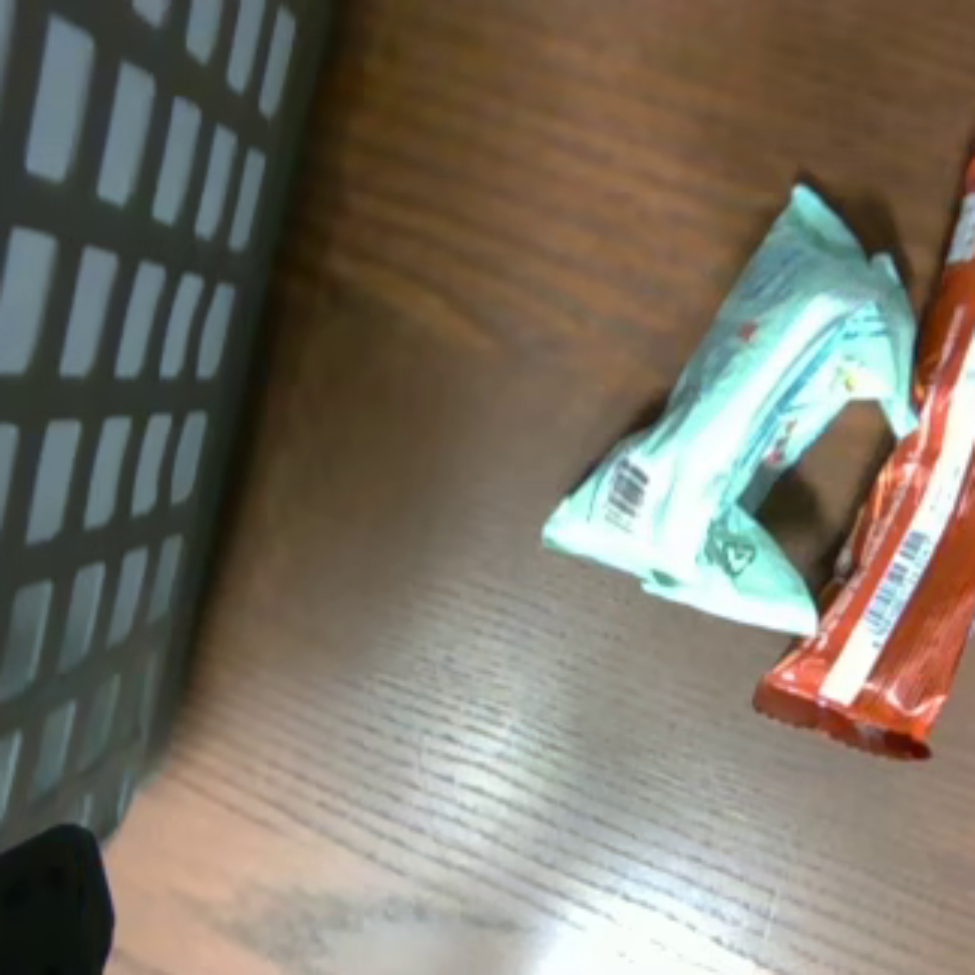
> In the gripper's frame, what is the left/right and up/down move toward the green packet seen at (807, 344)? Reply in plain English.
That's 6.2 centimetres to the right and 0.8 centimetres up.
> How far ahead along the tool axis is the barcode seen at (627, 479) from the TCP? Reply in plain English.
Something like 17.9 centimetres.
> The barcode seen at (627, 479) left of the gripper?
No.
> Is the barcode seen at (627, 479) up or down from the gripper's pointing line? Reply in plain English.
To aim directly at the barcode seen at (627, 479), the end effector must shift, in its own frame, down.
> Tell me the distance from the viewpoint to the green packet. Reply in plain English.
About 24.9 centimetres.
